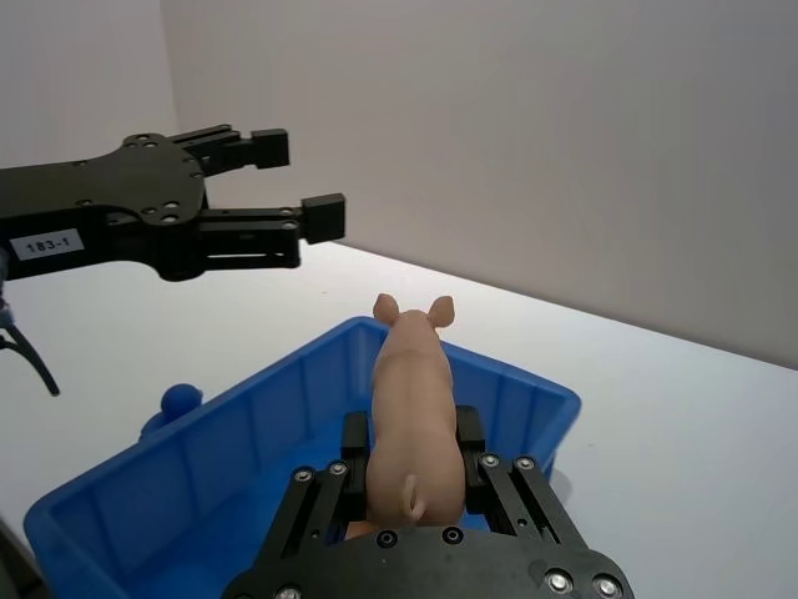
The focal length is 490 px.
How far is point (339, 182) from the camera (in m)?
0.685
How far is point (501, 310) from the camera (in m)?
0.551
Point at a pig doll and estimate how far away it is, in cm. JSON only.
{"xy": [414, 474], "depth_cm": 13.2}
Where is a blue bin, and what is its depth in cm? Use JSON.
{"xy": [162, 523], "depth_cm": 27.1}
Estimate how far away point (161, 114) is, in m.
0.787
